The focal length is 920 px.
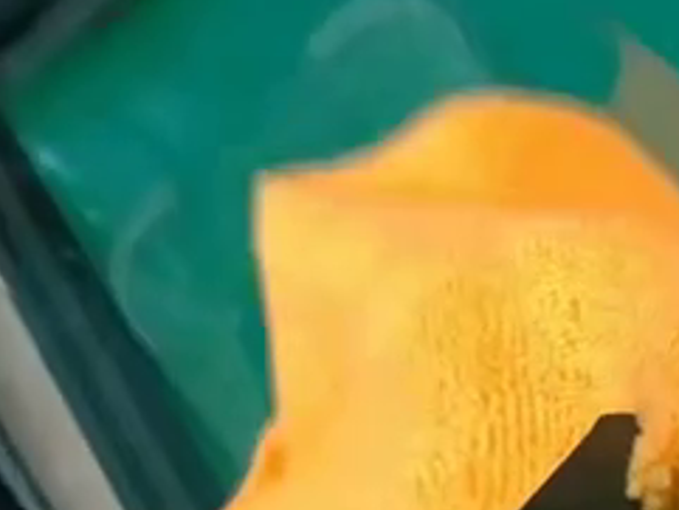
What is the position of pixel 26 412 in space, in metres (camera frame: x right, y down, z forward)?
(-0.100, 0.053, 0.327)

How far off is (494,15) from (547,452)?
21.5 centimetres

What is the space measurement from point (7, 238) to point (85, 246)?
0.078 ft

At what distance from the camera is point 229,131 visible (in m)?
0.328

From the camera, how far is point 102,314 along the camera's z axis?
0.327 metres

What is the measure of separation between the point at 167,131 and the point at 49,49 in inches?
2.46

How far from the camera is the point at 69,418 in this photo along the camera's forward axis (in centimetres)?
32.0

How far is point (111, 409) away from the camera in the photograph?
1.024 feet

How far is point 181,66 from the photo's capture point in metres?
0.342

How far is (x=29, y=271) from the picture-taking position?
0.330 m

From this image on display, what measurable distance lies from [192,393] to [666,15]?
0.193m

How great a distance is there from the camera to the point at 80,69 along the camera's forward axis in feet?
1.180

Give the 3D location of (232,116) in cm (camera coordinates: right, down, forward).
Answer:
(-3.4, -4.7, 32.9)

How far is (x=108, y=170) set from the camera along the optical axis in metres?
0.343

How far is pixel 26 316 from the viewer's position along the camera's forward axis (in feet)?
1.070

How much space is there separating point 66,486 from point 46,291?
6.4 cm

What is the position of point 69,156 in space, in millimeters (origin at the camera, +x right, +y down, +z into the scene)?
(-92, -34, 351)
